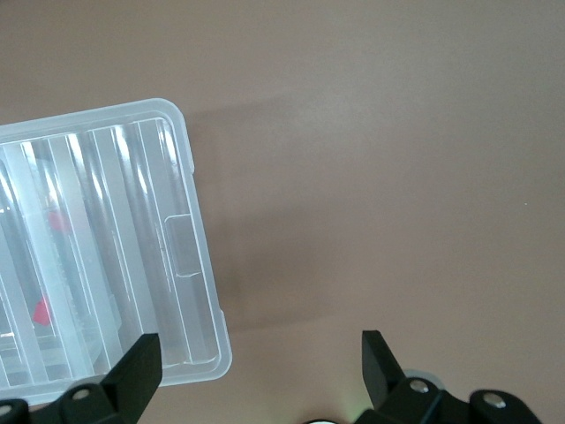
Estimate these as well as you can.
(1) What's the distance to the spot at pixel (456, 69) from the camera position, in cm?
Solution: Roughly 57.9 cm
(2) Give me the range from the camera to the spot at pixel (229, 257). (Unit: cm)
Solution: Roughly 64.2 cm
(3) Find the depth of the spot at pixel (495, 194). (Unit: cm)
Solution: Roughly 61.2 cm
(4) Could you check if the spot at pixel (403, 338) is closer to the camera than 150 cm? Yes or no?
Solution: Yes
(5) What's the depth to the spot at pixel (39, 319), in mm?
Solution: Roughly 531 mm
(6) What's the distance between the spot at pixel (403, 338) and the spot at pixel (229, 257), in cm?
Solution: Roughly 37.0 cm
